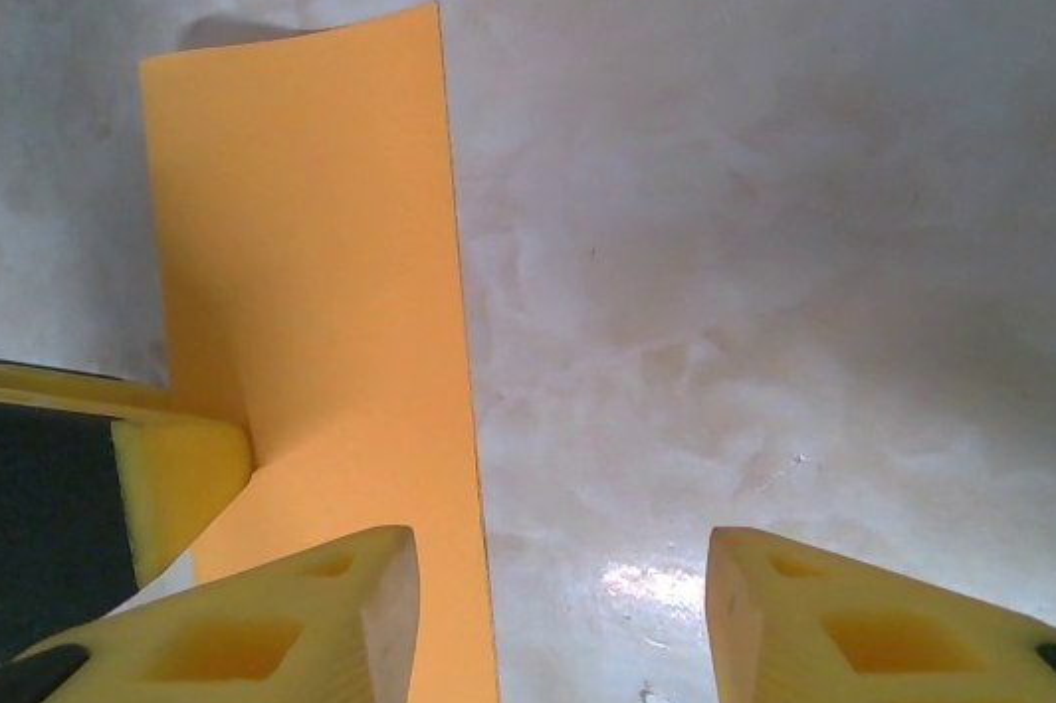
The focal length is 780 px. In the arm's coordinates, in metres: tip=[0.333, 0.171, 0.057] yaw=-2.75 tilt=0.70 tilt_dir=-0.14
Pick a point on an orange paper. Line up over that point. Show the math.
Orange paper: pixel (302, 165)
Where the gripper would land: (726, 455)
Error right in the picture ≈ -0.106 m
Error up in the picture ≈ 0.049 m
Picture right, in the arm's axes = (cos(yaw), sin(yaw)) = (cos(-2.75), sin(-2.75)) = (-0.924, -0.382)
Picture up, in the arm's axes = (-sin(yaw), cos(yaw)) = (0.382, -0.924)
Move = error right * picture right + error up * picture up = -0.106 * (-0.924, -0.382) + 0.049 * (0.382, -0.924) = (0.117, -0.005) m
Target = tip + move = (0.333, 0.171) + (0.117, -0.005) = (0.450, 0.166) m
Distance to move = sqrt(0.117^2 + (-0.005)^2) = 0.117 m
Lined up already (within 0.02 m)? 0.117 >= 0.02, so no
